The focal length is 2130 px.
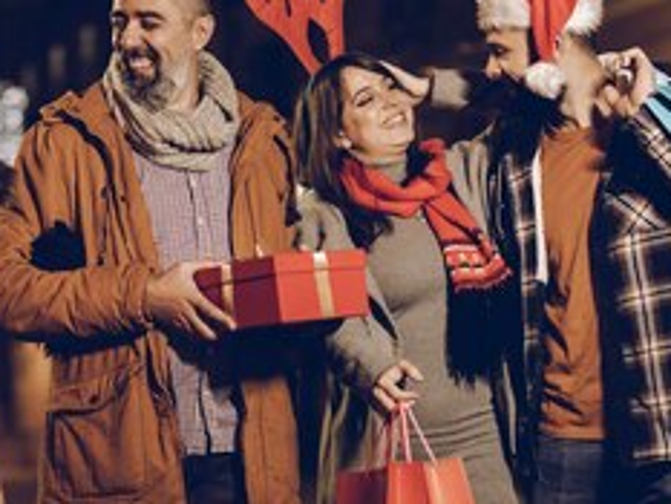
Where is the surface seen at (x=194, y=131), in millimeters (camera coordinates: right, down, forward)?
(-309, -265, 4675)

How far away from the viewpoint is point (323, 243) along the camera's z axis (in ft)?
15.4

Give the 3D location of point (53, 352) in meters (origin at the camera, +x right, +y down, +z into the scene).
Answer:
(-0.60, 0.22, 4.54)

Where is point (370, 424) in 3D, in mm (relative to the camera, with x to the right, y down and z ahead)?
(75, 378, 4686)

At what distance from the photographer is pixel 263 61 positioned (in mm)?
31712

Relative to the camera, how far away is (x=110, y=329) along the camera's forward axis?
14.5ft

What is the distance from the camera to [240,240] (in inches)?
184

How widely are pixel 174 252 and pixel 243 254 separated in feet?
0.50

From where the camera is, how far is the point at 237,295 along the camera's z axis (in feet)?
14.1

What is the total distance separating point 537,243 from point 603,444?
0.45 m

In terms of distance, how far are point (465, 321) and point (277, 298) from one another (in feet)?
2.27

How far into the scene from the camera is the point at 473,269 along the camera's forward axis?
471 centimetres

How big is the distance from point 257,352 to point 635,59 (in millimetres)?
1003

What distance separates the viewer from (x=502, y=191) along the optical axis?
477 centimetres

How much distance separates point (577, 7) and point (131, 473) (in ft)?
4.50

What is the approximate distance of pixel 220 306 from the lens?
4332 millimetres

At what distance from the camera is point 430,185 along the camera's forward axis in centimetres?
474

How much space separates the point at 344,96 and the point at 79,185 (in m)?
0.62
